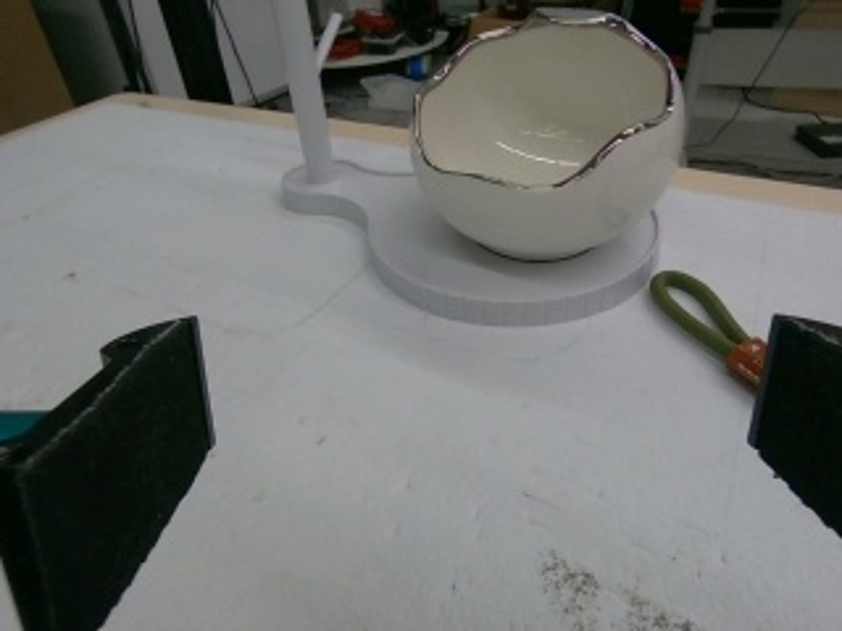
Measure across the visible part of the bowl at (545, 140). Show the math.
Physical size: about 12.3 cm
Edges: (423, 187), (679, 84)
Size in pixels = sqrt((679 - 423)^2 + (187 - 84)^2) = 276 px
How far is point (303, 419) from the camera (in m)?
0.243
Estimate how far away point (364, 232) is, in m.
0.363
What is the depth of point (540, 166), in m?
0.333
